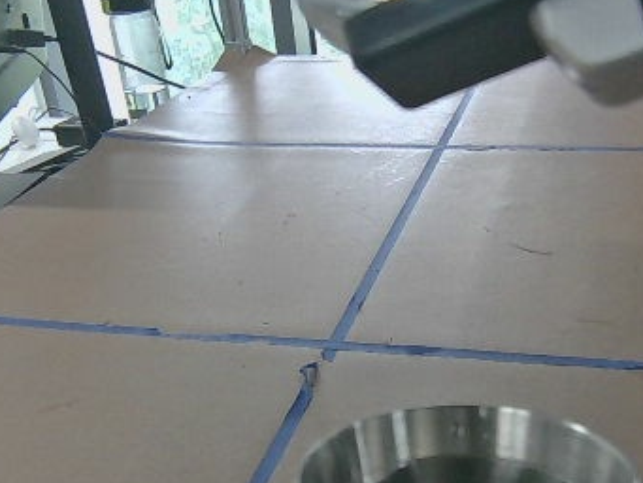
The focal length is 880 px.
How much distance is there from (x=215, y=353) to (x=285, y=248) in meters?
0.17

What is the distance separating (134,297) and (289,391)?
7.73 inches

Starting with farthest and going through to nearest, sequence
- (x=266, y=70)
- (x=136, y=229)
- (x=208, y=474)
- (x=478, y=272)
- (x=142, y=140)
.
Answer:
1. (x=266, y=70)
2. (x=142, y=140)
3. (x=136, y=229)
4. (x=478, y=272)
5. (x=208, y=474)

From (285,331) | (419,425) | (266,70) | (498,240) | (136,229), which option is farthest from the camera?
(266,70)

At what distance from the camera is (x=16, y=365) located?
618mm

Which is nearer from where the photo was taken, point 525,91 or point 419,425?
point 419,425

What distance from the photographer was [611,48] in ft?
0.37

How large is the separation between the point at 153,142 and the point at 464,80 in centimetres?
94.6

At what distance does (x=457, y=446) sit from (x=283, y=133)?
889 millimetres

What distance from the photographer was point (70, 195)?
916 mm

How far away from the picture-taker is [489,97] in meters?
1.09

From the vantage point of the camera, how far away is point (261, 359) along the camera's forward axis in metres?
0.59

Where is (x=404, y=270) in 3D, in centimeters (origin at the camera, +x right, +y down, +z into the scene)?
(6.5, 2.3, 68.6)

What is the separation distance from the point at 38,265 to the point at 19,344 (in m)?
0.13

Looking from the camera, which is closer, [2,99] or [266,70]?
[2,99]

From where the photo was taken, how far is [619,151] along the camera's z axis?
87.5 cm

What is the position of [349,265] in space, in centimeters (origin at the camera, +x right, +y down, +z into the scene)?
(2.3, 1.9, 70.3)

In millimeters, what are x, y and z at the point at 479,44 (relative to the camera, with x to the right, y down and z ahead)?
(22, -28, 124)

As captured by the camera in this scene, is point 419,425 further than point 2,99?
No

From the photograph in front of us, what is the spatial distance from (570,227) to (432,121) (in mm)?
332

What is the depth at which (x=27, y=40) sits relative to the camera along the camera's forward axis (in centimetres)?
112.9

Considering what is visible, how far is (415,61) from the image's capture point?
0.419 ft

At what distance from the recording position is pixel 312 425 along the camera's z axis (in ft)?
1.69
